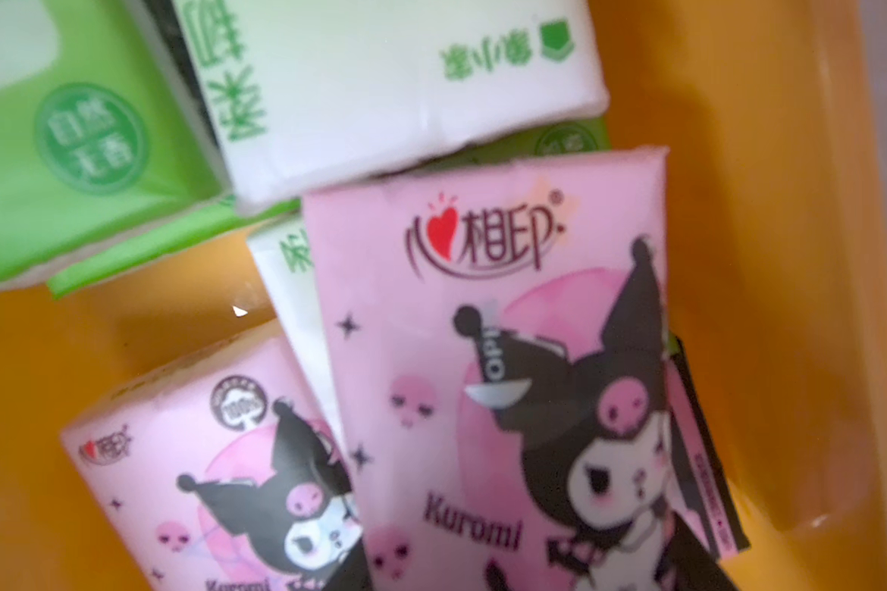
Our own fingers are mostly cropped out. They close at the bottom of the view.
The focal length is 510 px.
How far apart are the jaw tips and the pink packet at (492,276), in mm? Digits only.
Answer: 57
